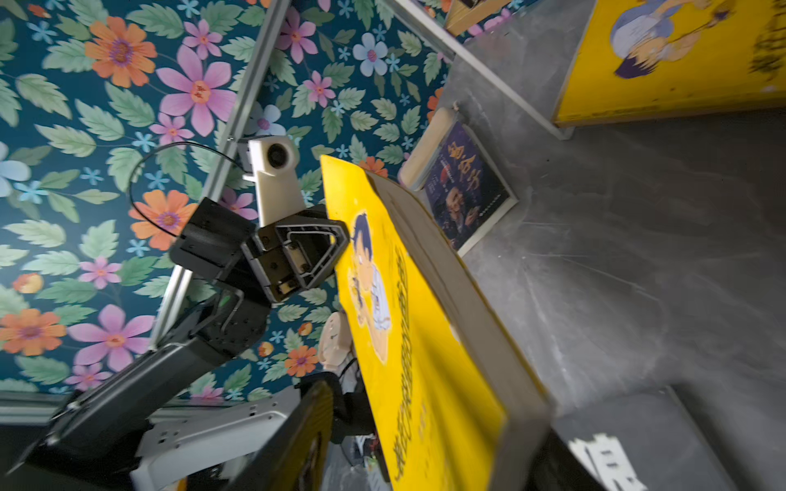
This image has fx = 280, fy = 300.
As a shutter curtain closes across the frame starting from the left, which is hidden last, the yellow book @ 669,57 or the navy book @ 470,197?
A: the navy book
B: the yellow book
B: the yellow book
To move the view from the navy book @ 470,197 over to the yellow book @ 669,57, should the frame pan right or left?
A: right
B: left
A: right
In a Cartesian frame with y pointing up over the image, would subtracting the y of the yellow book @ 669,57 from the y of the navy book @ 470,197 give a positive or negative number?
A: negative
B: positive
A: negative
